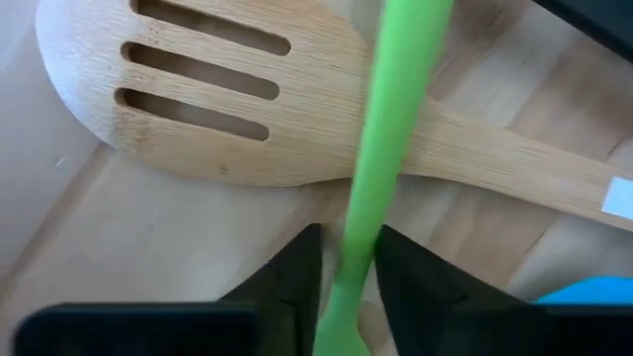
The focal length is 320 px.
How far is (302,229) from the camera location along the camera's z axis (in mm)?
102

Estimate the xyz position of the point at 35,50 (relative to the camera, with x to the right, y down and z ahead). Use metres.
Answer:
(-0.074, -0.034, 0.083)

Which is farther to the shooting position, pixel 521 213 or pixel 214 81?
pixel 521 213

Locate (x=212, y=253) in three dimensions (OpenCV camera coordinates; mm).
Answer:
(-34, 23, 102)

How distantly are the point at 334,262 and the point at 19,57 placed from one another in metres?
0.104

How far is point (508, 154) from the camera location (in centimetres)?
9.0

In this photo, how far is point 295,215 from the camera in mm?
101

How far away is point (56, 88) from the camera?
81 mm

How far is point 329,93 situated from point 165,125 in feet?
0.147

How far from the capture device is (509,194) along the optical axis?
9.3 cm

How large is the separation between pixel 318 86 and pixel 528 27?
0.066 meters

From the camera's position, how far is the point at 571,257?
111 millimetres

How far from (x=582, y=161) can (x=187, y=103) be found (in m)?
0.114

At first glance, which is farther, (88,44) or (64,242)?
(64,242)

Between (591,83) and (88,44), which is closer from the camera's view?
(88,44)

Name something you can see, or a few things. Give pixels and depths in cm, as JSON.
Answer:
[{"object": "slotted pale wooden spatula", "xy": [296, 109], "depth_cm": 8.2}, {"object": "green utensil", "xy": [381, 148], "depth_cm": 8.1}, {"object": "blue utensil", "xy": [593, 291], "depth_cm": 10.8}]

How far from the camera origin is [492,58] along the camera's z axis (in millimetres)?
94

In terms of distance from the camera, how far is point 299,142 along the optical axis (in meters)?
0.087
